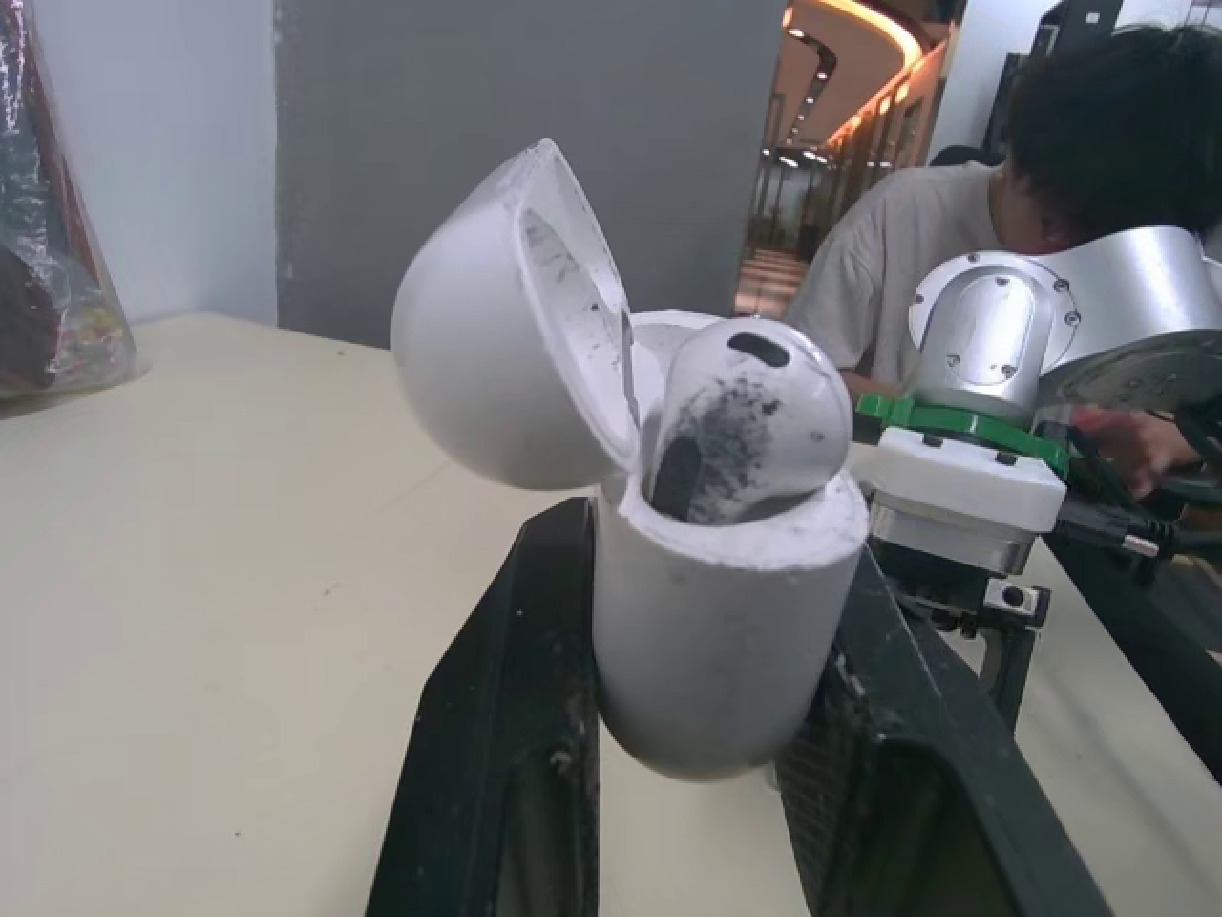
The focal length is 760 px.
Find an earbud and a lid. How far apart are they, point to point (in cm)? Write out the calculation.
Earbud: at (757, 415), depth ≈ 5.8 cm
Lid: at (510, 409), depth ≈ 5.9 cm
Gap in the image plane ≈ 1.9 cm
Depth gap = 5.9 − 5.8 = 0.1 cm
Total distance = √(gap in the image plane² + depth gap²) = √(1.9² + 0.1²) = 1.9 cm
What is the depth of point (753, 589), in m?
0.056
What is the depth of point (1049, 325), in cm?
25.4
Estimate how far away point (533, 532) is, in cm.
7.7
